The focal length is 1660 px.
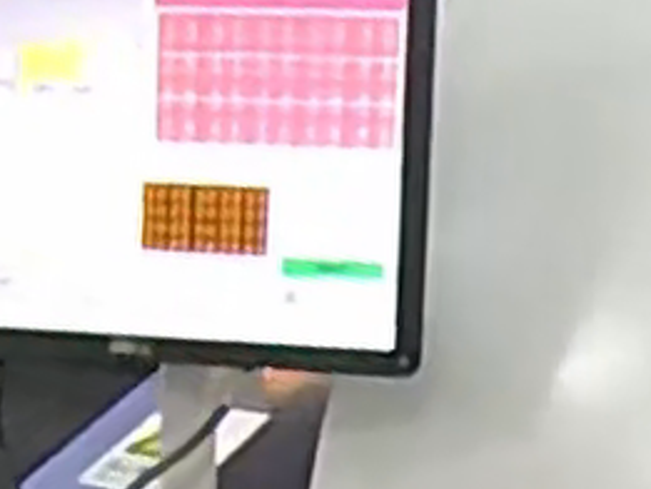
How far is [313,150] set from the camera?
3.431 ft

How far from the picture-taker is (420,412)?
1.091 m

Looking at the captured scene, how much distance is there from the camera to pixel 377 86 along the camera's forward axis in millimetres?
1033

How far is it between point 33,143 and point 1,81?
4.9 centimetres

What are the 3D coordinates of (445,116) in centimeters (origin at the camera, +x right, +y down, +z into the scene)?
(7.8, -8.4, 108.9)

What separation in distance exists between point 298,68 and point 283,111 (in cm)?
2.8

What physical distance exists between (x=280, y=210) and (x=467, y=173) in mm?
130

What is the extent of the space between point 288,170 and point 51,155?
16.0 centimetres

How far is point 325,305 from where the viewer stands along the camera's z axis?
1050 mm

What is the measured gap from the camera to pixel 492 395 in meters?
1.093

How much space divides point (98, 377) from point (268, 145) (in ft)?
3.145

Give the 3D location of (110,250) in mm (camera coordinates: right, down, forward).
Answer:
(-139, 4, 1078)

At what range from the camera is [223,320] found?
3.494ft

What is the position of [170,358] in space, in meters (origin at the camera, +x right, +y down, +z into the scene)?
(-0.103, 0.076, 1.105)

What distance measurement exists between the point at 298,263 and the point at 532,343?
0.167m

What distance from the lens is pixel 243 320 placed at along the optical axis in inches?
41.63

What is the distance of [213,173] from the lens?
1069 mm

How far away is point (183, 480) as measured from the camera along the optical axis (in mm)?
1136
